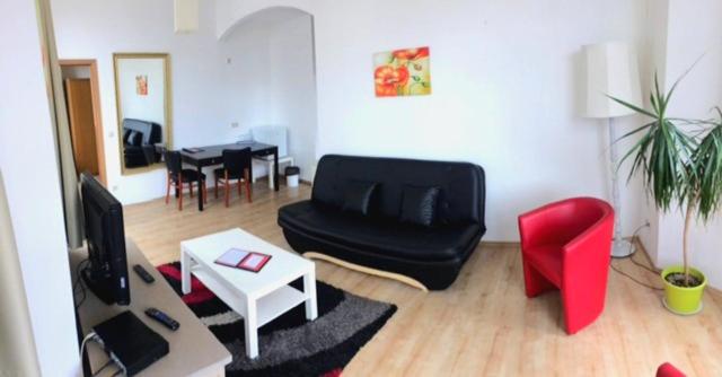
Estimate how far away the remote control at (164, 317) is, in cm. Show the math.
Edges: (146, 308), (179, 328)
Physical size across the line of sight ≈ 16.6 cm
Size in the image = √((179 − 146)² + (328 − 308)²) = 39 px
Focal length ≈ 470 px
Depth = focal length × physical size ÷ size in the image = 470 × 16.6 ÷ 39 = 200.1 cm
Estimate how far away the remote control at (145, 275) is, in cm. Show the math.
Edges: (134, 264), (152, 283)
Physical size across the line of sight ≈ 13.8 cm
Size in the image = √((152 − 134)² + (283 − 264)²) = 26 px
Depth = focal length × physical size ÷ size in the image = 470 × 13.8 ÷ 26 = 249.5 cm
